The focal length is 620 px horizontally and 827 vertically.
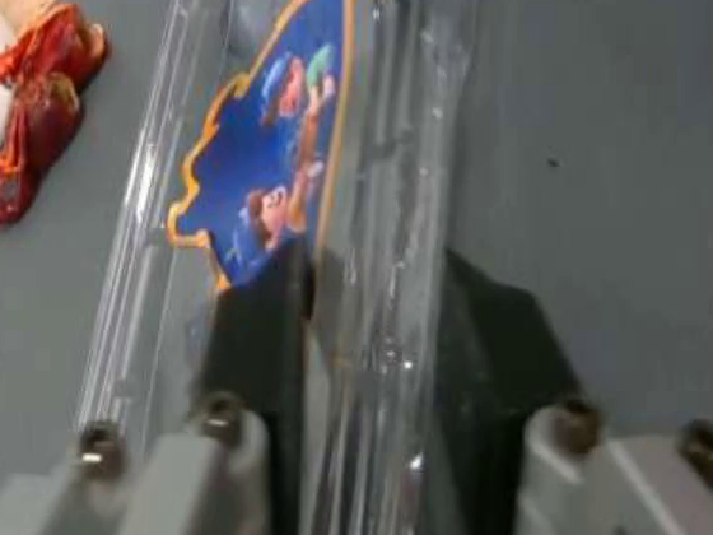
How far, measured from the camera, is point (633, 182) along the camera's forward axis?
0.13 m

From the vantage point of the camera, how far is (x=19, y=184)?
0.929ft

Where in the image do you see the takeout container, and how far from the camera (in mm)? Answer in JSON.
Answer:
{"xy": [311, 119], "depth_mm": 153}

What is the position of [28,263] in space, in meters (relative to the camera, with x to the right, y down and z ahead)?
(-0.153, -0.001, 0.275)

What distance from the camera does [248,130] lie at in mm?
165

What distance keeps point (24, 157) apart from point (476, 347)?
25.7 centimetres

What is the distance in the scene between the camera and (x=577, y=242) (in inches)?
5.26

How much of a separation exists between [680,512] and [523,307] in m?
0.04

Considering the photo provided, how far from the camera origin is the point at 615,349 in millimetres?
122

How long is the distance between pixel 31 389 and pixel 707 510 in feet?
0.79

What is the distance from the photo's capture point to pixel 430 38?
0.503 ft

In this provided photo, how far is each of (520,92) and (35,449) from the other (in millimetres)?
194

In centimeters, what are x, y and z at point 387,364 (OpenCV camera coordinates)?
(0.6, 1.5, 12.9)

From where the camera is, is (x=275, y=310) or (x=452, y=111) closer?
(x=275, y=310)

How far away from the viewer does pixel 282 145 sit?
15.5cm

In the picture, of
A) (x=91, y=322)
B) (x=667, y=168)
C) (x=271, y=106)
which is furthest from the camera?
(x=91, y=322)

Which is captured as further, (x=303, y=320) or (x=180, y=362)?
(x=180, y=362)

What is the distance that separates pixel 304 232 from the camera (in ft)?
0.47
